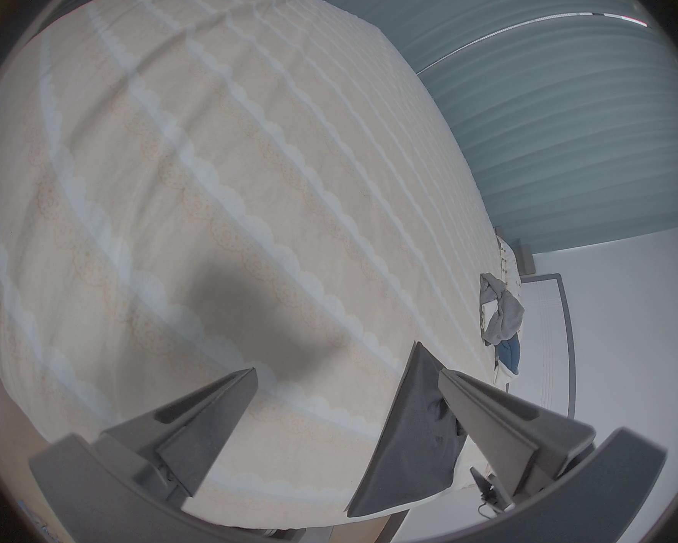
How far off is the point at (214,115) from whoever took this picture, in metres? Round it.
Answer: Around 0.12 m.
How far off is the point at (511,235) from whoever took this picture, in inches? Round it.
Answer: Around 54 in.
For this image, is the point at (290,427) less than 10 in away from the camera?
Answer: Yes.
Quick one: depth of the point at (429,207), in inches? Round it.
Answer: Around 13 in.
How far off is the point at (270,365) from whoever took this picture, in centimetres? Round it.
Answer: Around 12 cm.
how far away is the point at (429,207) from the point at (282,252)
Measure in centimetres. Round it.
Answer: Around 31 cm.
